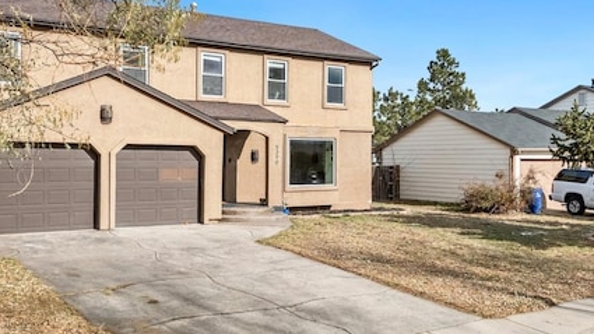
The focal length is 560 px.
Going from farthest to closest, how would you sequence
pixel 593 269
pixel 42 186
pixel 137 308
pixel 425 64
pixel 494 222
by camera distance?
pixel 425 64 → pixel 494 222 → pixel 42 186 → pixel 593 269 → pixel 137 308

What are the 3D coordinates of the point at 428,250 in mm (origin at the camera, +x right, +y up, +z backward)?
(2921, -1865, -12444)

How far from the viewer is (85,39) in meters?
8.04

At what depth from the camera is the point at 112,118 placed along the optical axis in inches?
535

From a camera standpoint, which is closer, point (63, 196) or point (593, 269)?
point (593, 269)

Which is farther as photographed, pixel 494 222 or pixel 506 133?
pixel 506 133

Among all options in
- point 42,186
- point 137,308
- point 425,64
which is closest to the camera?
point 137,308

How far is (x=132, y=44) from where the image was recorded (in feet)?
24.5

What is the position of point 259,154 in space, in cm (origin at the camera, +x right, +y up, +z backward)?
(-123, 41, -1822)

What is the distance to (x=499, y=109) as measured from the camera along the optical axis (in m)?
50.1

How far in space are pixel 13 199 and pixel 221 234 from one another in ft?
15.5

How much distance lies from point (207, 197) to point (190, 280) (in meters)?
6.28

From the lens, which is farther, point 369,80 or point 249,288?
point 369,80

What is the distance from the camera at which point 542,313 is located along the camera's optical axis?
7959mm

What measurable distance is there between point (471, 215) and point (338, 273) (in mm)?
11685

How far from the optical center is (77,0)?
783 centimetres

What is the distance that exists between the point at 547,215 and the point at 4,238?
18.1 meters

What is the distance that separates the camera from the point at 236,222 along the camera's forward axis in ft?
51.1

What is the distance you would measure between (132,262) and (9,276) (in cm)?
209

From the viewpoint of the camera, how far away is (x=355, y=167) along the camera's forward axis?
20228 mm

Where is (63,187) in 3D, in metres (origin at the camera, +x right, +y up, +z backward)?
(-5.51, -0.49, -13.23)

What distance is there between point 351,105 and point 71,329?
1511cm

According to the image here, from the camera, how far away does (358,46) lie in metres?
21.6
